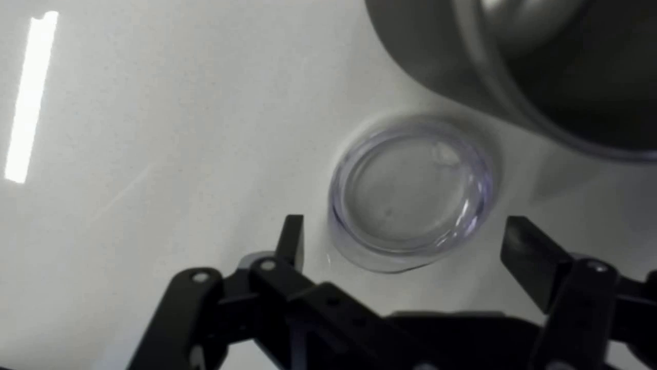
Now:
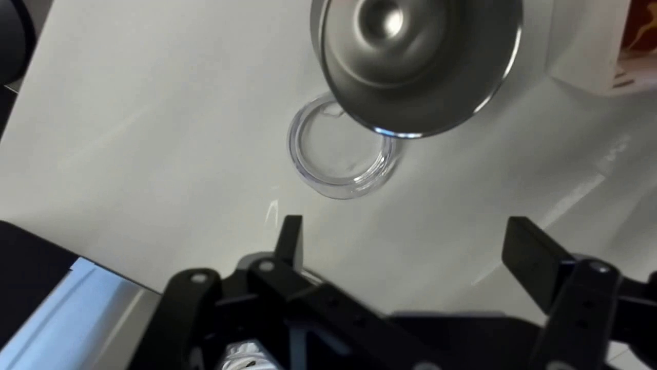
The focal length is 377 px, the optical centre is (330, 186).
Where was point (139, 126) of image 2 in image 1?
[119, 202]
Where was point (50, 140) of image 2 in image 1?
[1, 243]
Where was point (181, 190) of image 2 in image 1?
hidden
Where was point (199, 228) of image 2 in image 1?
hidden
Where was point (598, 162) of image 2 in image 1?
out of view
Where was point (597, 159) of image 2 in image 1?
out of view
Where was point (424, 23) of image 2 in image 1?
out of view
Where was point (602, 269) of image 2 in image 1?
on the gripper
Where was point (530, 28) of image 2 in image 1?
out of view
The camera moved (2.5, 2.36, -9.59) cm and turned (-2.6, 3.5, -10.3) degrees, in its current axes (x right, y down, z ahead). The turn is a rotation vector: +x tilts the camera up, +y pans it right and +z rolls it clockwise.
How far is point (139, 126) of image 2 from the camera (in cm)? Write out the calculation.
In image 1: (119, 202)
Lens distortion: small
Without the rotation = (119, 202) rotated by (2.6, -3.5, 10.3) degrees = (90, 144)
Parallax in x = 90 - 139 = -49 px
Pixels from centre = 90 - 330 = -240 px
Depth = (focal length * move right - pixels from centre * move ahead) / parallax = (377 * 2.5 - (-240) * (-9.59)) / (-49) = (942.5 - 2301.6) / (-49) = -1359.1 / (-49) = 27.7 cm
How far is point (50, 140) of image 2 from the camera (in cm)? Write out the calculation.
In image 1: (1, 243)
Lens distortion: small
Without the rotation = (1, 243) rotated by (2.6, -3.5, 10.3) degrees = (-45, 163)
Parallax in x = -45 - 50 = -95 px
Pixels from centre = -45 - 330 = -375 px
Depth = (focal length * move right - pixels from centre * move ahead) / parallax = (377 * 2.5 - (-375) * (-9.59)) / (-95) = (942.5 - 3596.25) / (-95) = -2653.75 / (-95) = 27.9 cm
